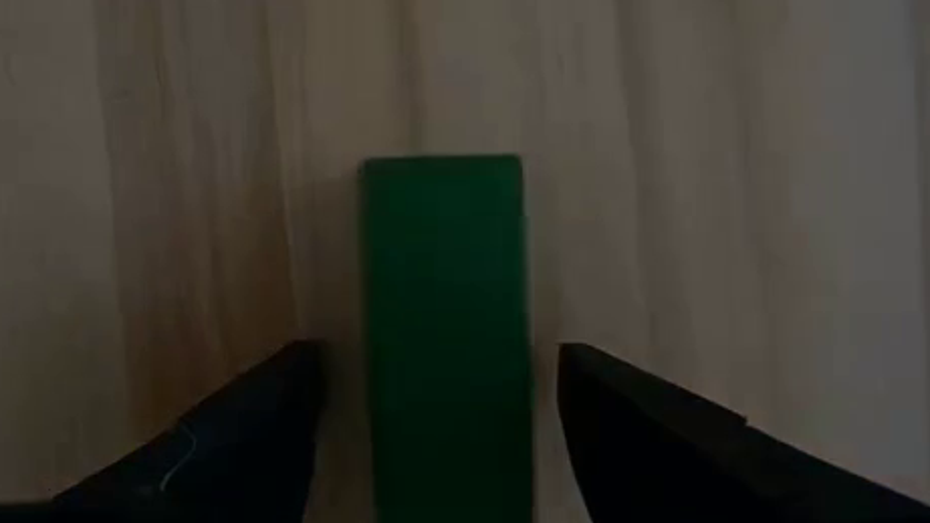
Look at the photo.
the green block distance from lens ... 94 mm
